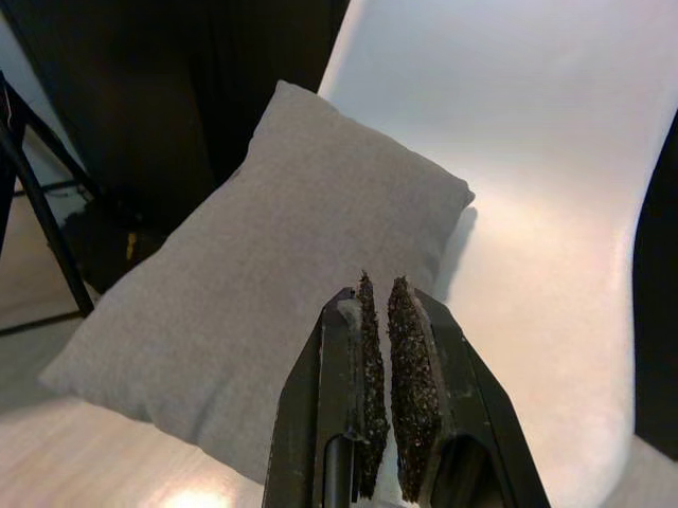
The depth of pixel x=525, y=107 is 48.4cm.
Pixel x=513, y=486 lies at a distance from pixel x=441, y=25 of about 50.0cm.
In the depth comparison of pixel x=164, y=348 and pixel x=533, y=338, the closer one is pixel x=164, y=348.
